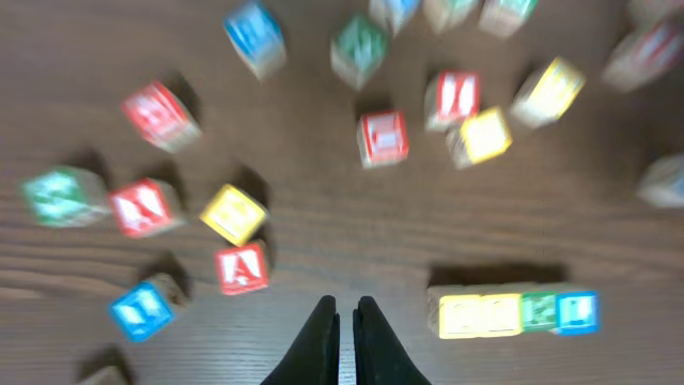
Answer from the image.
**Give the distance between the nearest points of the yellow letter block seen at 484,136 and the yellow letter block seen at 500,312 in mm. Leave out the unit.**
96

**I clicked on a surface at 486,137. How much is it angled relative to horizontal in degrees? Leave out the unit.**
1

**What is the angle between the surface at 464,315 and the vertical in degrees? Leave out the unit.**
87

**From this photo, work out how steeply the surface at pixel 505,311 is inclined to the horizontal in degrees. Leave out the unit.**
1

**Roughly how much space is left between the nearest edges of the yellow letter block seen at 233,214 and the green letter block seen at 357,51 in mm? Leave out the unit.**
114

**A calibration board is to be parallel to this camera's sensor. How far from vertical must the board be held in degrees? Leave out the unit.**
84

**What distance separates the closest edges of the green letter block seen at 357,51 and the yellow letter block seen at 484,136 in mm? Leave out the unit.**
74

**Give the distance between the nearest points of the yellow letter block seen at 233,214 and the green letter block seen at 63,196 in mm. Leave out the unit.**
70

